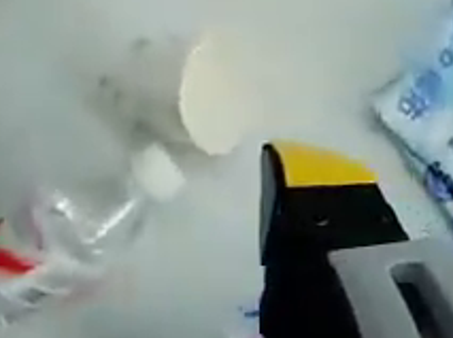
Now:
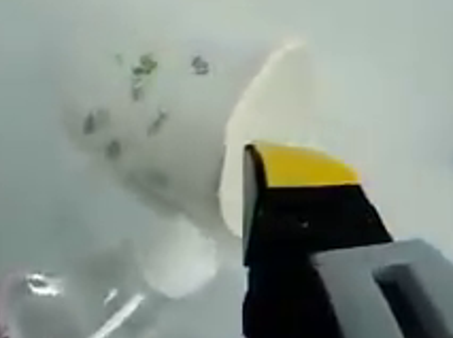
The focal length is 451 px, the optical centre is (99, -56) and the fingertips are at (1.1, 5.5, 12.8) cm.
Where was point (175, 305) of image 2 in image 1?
[160, 207]
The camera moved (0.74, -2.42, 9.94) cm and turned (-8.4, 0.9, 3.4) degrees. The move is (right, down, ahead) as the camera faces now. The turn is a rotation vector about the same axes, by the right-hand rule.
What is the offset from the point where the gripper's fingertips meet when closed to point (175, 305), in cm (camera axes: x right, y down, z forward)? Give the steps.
Same point in image 1: (160, 207)
Lens distortion: too large to triangulate
Depth by eye ≈ 13.9 cm
Right of the camera ≈ 3.1 cm
Down from the camera ≈ 14.8 cm
From the fingertips = (right, down, depth) − fingertips = (3.1, 14.8, 13.9) − (1.1, 5.5, 12.8) = (2.0, 9.3, 1.1) cm
If I closed now, would that point be between the fingertips? no
